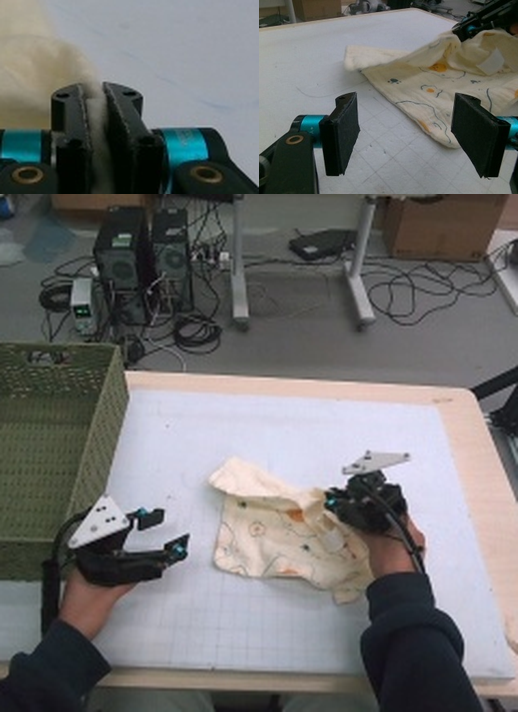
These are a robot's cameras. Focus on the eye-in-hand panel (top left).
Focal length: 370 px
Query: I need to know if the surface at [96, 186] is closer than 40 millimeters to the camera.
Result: nope
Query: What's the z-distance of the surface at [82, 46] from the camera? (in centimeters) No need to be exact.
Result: 17 centimeters
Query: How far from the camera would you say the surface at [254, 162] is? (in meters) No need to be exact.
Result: 0.16 meters
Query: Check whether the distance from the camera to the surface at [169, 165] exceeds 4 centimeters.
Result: yep
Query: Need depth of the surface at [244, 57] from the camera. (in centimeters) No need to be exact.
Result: 19 centimeters
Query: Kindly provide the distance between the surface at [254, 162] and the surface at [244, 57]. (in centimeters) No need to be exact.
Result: 5 centimeters
